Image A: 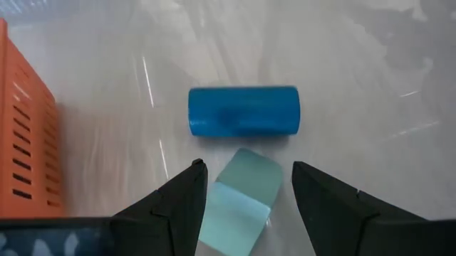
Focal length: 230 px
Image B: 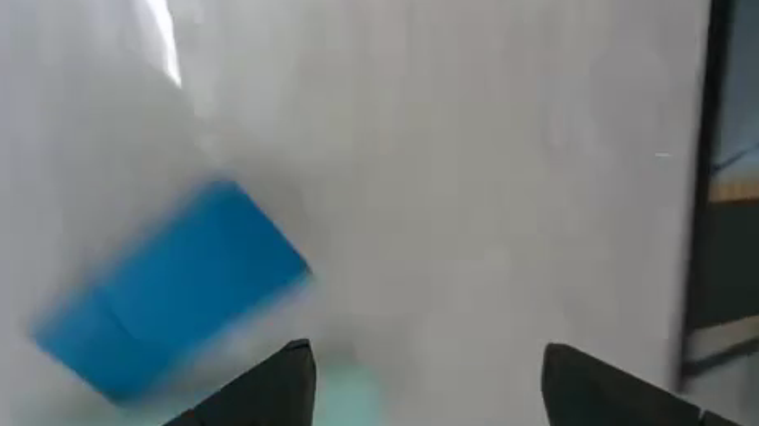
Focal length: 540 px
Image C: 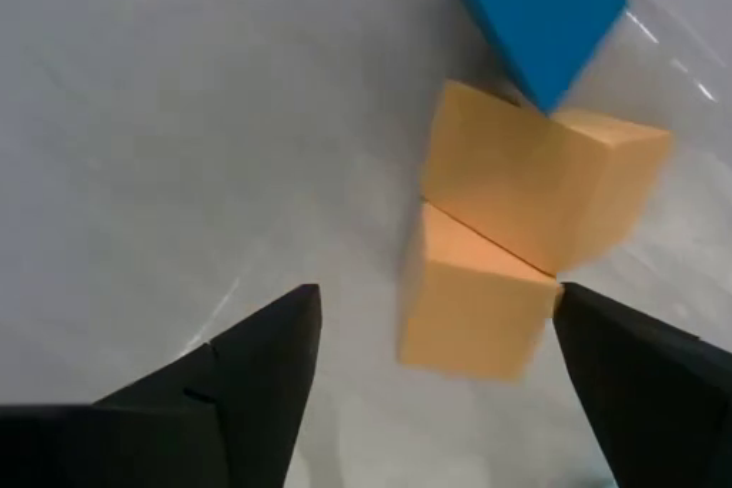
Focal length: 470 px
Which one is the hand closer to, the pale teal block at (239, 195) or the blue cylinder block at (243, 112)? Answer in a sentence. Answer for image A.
Of the pale teal block at (239, 195) and the blue cylinder block at (243, 112), the fingers are closer to the pale teal block.
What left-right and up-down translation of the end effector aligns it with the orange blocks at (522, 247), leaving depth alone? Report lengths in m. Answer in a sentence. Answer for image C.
Before approaching the orange blocks at (522, 247), the arm must first move 0.017 m right and 0.014 m up.
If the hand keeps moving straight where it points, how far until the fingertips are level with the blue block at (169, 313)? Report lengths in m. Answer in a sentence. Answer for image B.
For the fingertips to be even with the blue block at (169, 313), the arm must advance 0.026 m.
